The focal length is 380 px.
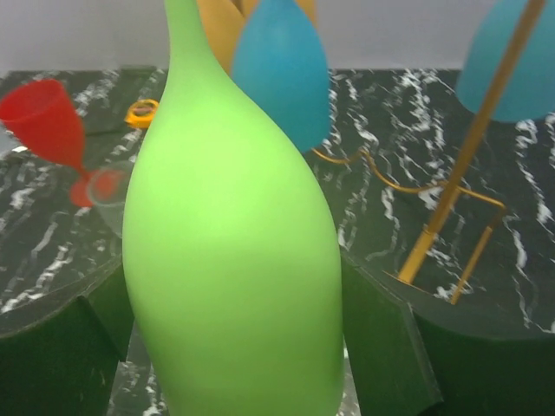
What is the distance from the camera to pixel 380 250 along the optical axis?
1.513ft

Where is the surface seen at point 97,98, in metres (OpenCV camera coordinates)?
(-0.350, -0.214, 0.702)

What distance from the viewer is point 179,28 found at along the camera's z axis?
9.9 centimetres

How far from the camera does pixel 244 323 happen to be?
0.097m

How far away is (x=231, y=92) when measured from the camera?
0.105 m

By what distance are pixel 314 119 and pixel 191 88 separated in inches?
8.01

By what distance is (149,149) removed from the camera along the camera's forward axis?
10.4 centimetres

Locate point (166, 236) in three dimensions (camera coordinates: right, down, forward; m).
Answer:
(-0.029, 0.007, 0.095)

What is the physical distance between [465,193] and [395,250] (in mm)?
129

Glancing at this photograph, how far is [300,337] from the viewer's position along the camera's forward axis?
0.106m

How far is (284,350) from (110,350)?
50mm

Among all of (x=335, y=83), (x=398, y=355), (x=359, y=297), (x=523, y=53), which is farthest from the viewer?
(x=335, y=83)

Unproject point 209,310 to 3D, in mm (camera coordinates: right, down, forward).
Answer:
(-18, 27, 96)

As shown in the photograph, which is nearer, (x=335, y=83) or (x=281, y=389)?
(x=281, y=389)

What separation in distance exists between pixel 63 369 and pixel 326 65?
26.7 cm

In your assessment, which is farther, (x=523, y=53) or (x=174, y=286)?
(x=523, y=53)

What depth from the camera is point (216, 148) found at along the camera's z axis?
0.097 m

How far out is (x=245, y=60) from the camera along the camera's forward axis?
0.272 metres

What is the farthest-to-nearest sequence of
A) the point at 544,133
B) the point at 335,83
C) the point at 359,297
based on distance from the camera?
the point at 335,83 > the point at 544,133 > the point at 359,297

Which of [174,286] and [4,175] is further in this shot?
[4,175]

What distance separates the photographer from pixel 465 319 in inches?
2.95

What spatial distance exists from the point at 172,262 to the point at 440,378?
6.4 centimetres

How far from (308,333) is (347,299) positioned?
17 millimetres
